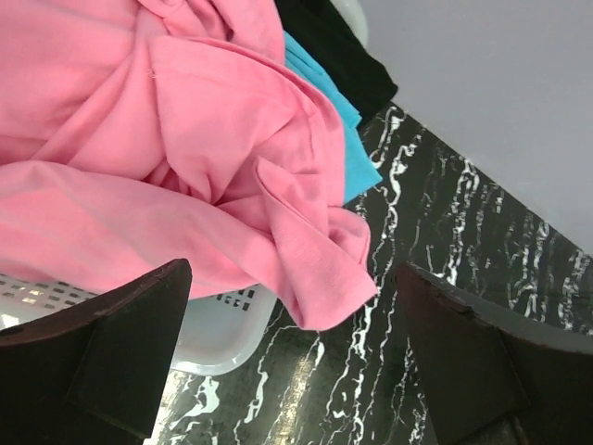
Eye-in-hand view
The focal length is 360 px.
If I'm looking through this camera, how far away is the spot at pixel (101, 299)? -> 9.8 centimeters
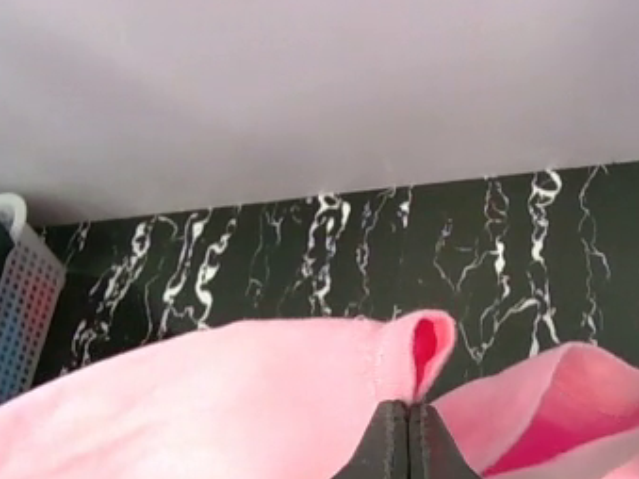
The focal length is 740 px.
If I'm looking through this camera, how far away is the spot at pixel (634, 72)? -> 51.9 centimeters
